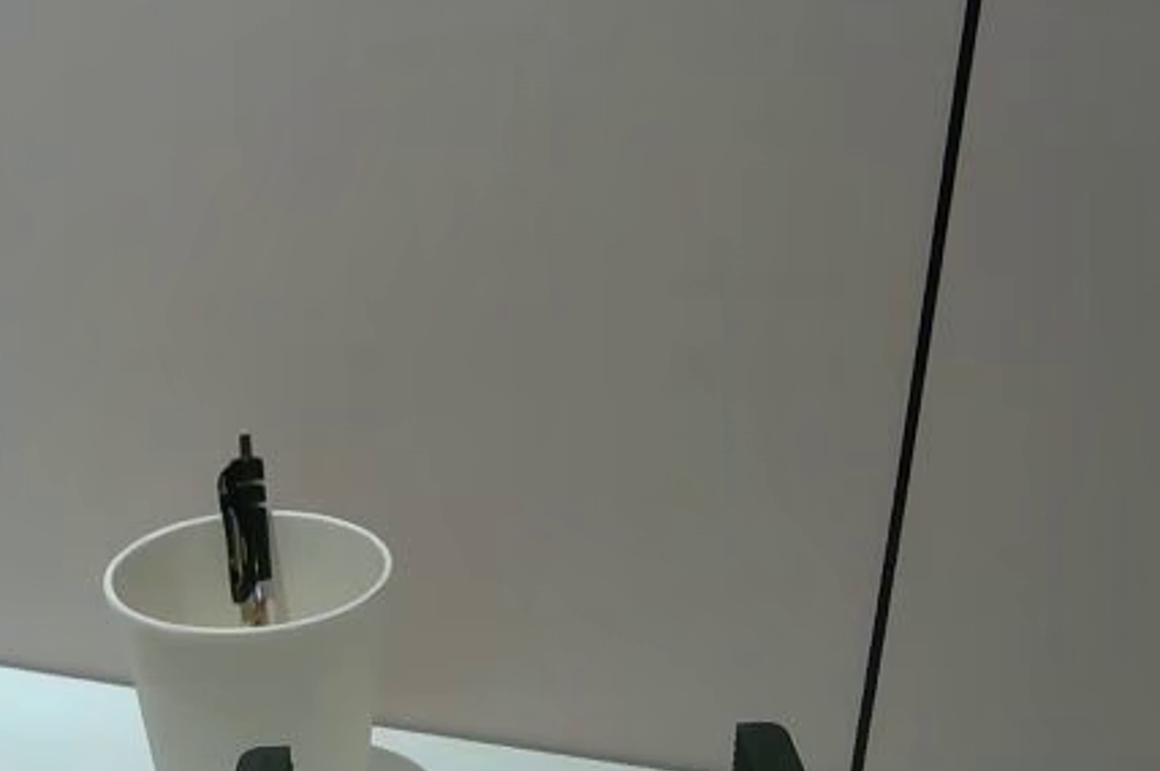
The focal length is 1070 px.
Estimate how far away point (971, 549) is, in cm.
36.3
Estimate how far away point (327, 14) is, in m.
0.36
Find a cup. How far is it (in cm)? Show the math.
Position in the image: (229, 688)
Endpoints: (136, 690), (371, 715)
Span in pixels = √((371 − 136)² + (715 − 690)²) = 236 px
Physical span ≈ 7.2 cm
Distance from the camera = focal length × physical span ÷ span in pixels = 1070 × 7.2 ÷ 236 = 32.6 cm
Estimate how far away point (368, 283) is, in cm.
38.7
